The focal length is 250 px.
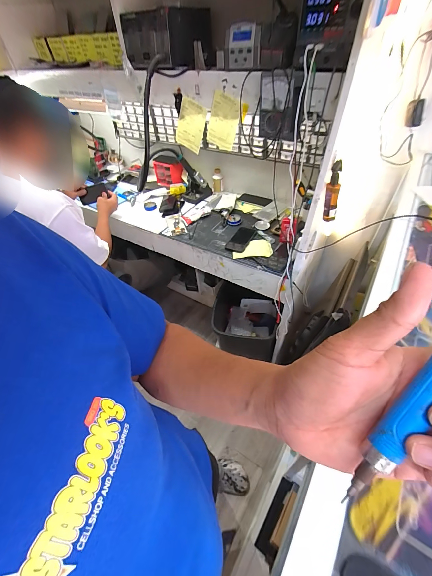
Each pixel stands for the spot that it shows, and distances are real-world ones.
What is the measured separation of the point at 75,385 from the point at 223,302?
4.114 feet

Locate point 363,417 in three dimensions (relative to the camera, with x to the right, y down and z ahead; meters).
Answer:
(0.095, 0.083, 0.164)

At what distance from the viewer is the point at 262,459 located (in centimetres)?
117.2

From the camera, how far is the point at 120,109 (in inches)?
35.72

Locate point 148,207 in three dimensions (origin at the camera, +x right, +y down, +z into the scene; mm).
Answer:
(-321, -381, 1208)

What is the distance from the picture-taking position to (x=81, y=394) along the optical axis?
163 millimetres

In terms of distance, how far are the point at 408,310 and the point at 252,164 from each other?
47.13 inches

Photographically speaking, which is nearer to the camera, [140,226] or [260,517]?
[260,517]

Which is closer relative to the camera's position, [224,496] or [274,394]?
[274,394]

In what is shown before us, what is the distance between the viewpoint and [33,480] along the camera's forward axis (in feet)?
0.42

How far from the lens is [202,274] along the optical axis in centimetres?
167.3

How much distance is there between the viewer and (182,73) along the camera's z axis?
0.75 m

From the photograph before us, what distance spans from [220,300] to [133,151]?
3.010 feet

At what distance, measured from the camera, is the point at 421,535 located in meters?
0.24

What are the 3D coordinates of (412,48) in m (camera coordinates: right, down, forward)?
(0.537, -0.655, 0.696)

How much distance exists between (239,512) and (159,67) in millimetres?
1605

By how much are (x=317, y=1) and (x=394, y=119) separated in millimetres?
450

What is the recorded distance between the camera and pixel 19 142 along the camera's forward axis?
817mm

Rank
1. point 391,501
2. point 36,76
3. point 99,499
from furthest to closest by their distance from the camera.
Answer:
1. point 36,76
2. point 391,501
3. point 99,499

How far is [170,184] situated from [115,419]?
1342 mm

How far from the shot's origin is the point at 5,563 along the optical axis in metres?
0.11

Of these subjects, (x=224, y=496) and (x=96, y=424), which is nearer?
(x=96, y=424)

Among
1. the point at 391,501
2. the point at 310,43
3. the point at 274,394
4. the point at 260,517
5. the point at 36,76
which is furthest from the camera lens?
the point at 36,76
